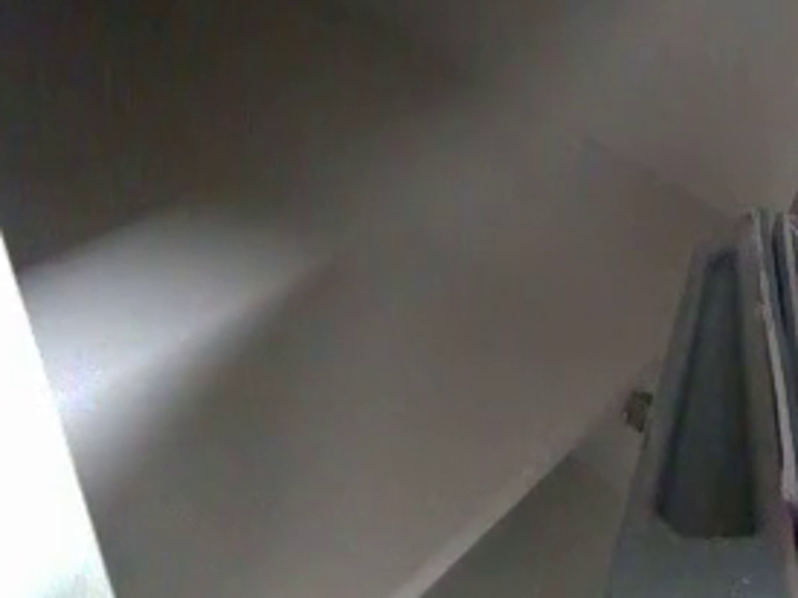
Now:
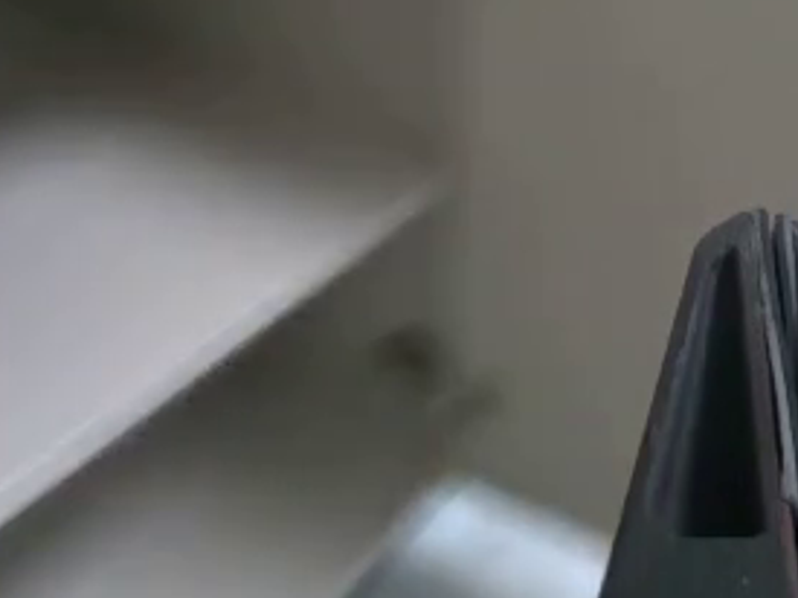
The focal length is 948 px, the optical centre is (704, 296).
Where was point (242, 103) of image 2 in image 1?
[535, 146]
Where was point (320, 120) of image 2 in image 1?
[615, 174]
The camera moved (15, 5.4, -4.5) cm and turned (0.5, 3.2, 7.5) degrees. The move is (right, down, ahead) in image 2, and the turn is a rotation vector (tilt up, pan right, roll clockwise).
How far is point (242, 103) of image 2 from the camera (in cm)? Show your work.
Match in image 1: (535, 146)
Lens distortion: small
With the camera's turn undone = (535, 146) rotated by (-0.5, -3.2, -7.5) degrees = (462, 180)
Disparity in x = 462 - 242 = 220 px
Pixels from centre = 462 - 704 = -242 px
Depth = (focal length * move right - pixels from centre * move ahead) / disparity = (948 * 15 - (-242) * (-4.5)) / 220 = (14220 - 1089) / 220 = 13131 / 220 = 59.7 cm
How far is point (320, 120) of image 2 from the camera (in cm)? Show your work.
Match in image 1: (615, 174)
Lens distortion: small
With the camera's turn undone = (615, 174) rotated by (-0.5, -3.2, -7.5) degrees = (547, 198)
Disparity in x = 547 - 320 = 227 px
Pixels from centre = 547 - 704 = -157 px
Depth = (focal length * move right - pixels from centre * move ahead) / disparity = (948 * 15 - (-157) * (-4.5)) / 227 = (14220 - 706.5) / 227 = 13513.5 / 227 = 59.5 cm
